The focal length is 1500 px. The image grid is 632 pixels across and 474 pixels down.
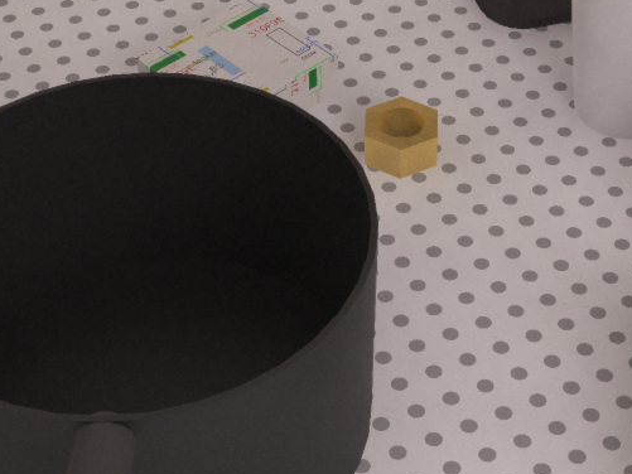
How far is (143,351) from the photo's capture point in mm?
705

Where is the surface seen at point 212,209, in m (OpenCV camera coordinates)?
(-0.050, -0.013, 0.724)

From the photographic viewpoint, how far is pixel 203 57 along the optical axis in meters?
0.827

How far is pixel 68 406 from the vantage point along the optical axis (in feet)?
2.238

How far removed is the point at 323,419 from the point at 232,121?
0.159 metres

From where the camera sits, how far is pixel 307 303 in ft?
2.374

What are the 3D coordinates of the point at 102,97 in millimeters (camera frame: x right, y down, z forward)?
(-96, -63, 679)

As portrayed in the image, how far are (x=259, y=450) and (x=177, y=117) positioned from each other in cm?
18.5

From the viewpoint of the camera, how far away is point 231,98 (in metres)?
0.673

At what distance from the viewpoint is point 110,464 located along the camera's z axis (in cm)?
51.7

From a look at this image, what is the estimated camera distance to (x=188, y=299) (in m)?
0.728

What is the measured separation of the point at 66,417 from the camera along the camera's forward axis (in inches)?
21.06

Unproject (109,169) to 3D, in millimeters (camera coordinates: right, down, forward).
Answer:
(-97, -32, 707)

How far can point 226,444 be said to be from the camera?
558 millimetres
